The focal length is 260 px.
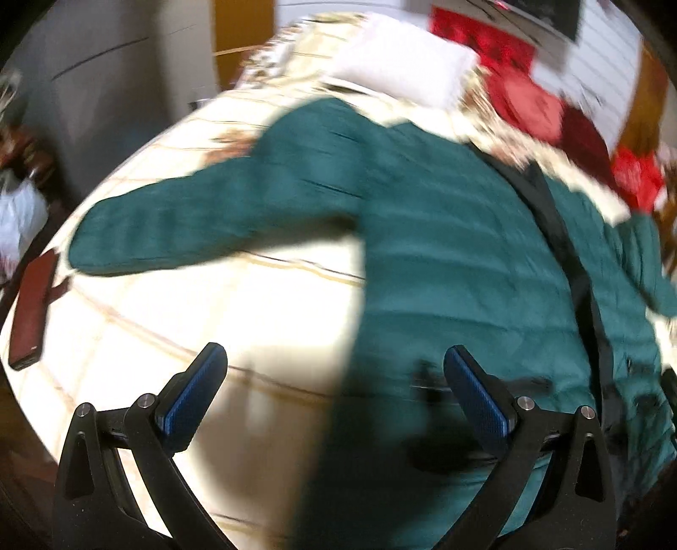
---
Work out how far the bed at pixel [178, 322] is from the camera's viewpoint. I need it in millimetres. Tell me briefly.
Close to 169 mm.

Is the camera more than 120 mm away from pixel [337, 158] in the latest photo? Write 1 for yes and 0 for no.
1

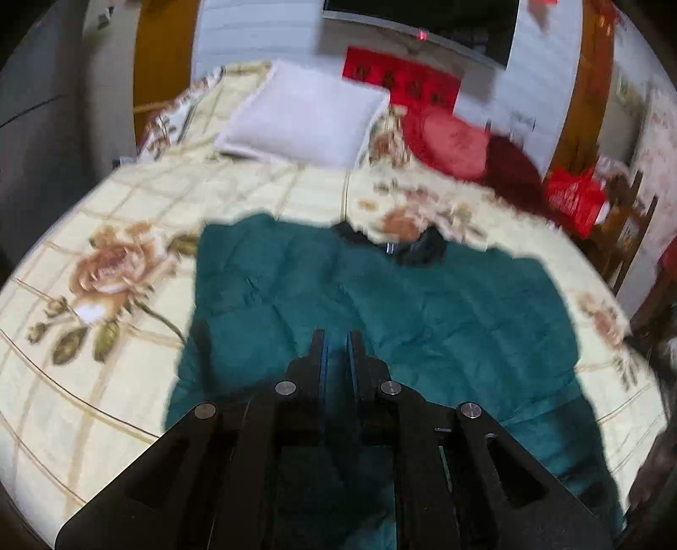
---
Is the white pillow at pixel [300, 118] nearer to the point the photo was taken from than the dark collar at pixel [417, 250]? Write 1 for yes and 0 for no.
0

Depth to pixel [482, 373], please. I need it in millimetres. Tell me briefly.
Close to 157 mm.

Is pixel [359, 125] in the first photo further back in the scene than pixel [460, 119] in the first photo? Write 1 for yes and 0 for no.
0

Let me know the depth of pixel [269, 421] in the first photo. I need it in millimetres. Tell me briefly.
134 mm.

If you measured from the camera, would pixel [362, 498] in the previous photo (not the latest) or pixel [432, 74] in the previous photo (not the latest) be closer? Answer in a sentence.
Pixel [362, 498] in the previous photo (not the latest) is closest.

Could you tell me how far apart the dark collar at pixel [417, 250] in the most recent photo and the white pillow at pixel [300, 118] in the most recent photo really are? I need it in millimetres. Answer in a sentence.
I'd say 495 mm.

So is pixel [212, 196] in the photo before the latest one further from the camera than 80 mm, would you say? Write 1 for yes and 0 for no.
1

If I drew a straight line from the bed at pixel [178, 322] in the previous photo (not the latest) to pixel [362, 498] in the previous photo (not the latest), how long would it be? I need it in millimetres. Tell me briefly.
169 mm

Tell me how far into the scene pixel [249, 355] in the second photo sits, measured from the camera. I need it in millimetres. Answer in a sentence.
It's roughly 157 mm from the lens.

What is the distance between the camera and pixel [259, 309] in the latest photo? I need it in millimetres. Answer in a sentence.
It's about 187 mm away.

